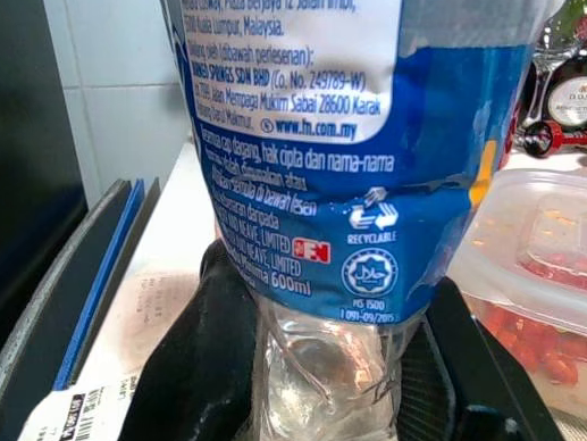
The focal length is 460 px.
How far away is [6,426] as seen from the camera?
25.4 centimetres

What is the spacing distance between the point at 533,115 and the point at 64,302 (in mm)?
501

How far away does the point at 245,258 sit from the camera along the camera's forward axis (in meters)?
0.07

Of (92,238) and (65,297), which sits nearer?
(65,297)

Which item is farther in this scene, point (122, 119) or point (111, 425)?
point (122, 119)

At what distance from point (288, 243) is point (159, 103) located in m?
0.56

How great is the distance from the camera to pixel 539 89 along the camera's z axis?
0.49 meters

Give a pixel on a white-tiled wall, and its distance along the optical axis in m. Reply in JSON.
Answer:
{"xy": [105, 51], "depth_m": 0.532}

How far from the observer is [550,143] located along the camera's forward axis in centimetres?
44.5

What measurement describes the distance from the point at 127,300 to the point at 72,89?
411 mm

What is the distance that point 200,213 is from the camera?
0.33 metres

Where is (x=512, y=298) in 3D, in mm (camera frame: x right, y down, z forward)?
(80, 29, 170)

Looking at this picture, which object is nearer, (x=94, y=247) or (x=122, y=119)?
(x=94, y=247)

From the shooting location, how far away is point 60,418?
0.551 feet

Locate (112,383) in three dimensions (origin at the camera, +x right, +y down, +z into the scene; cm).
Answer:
(-7.3, 6.6, 18.4)

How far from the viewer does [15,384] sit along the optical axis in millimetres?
277

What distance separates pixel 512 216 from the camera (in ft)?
0.75

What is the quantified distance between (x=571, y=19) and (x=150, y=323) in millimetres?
511
